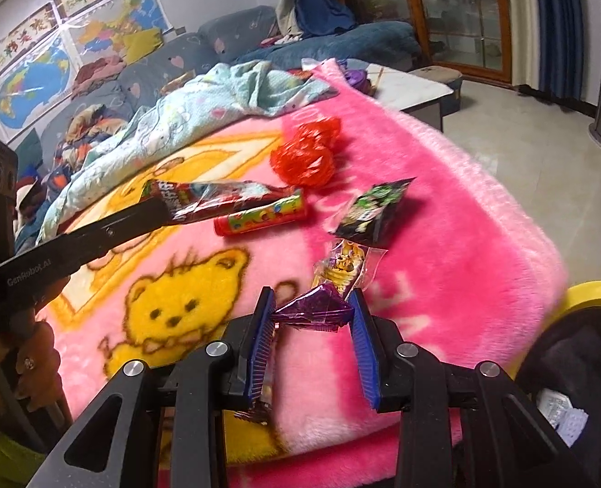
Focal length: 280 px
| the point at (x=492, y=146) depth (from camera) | 106 cm |
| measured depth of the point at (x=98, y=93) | 169 cm |
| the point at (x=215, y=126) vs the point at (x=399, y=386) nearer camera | The point at (x=399, y=386) |
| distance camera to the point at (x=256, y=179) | 34 cm |
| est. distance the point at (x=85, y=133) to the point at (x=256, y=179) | 206 cm |
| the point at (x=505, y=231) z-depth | 18 cm |
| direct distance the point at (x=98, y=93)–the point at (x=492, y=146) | 290 cm |
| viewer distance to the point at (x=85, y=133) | 150 cm |
